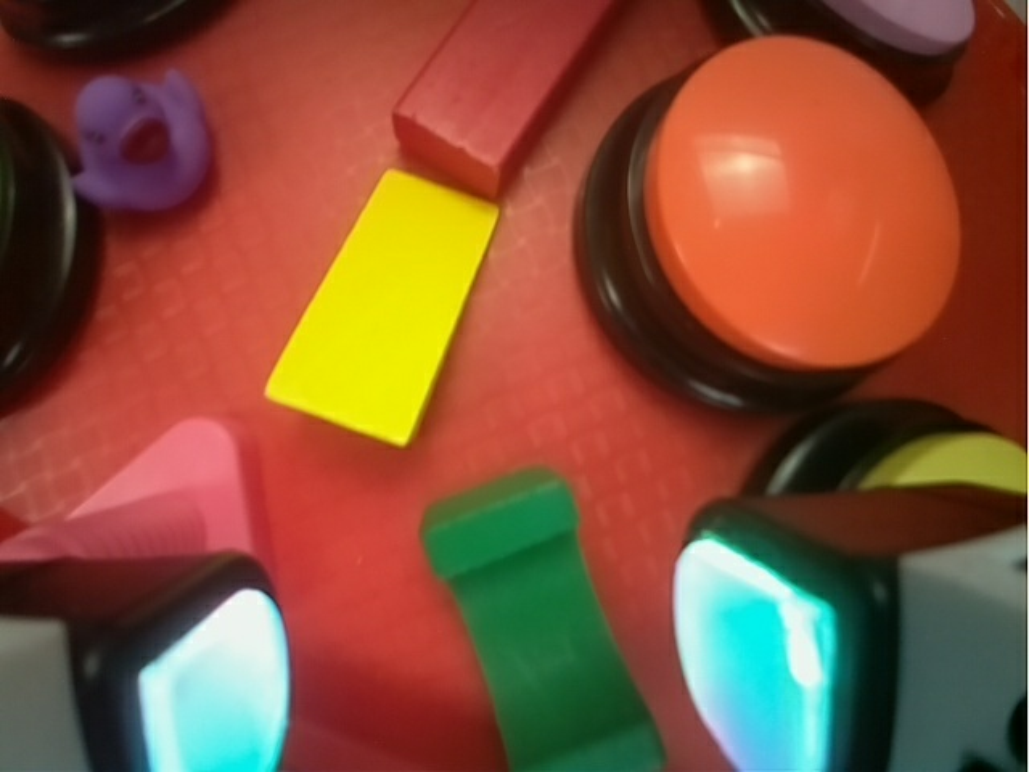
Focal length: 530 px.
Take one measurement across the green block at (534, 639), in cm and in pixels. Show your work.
Actual size ≈ 2.8 cm
Edges: (480, 659), (604, 614)
Size in pixels = sqrt((604 - 480)^2 + (659 - 614)^2) = 132 px
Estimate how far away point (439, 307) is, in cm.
11.4
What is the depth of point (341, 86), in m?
0.131
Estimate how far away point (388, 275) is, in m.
0.115
